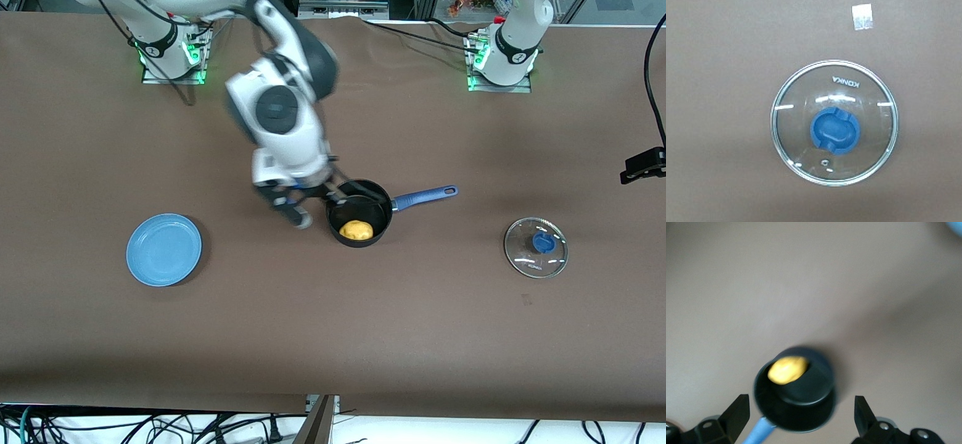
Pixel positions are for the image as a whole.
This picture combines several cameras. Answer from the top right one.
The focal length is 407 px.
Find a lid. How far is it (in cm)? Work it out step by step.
Position in the image: (834, 123)
Edge pixels: (772, 123), (897, 123)
Apparent size = 897 - 772 = 125 px
True size ~ 16.9 cm
Distance from the camera = focal length * true size / apparent size = 407 * 16.9 / 125 = 55.0 cm
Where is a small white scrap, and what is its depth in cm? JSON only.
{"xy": [865, 16], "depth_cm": 52.7}
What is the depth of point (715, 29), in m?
0.53
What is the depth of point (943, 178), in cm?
57.5
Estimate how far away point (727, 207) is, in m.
0.57
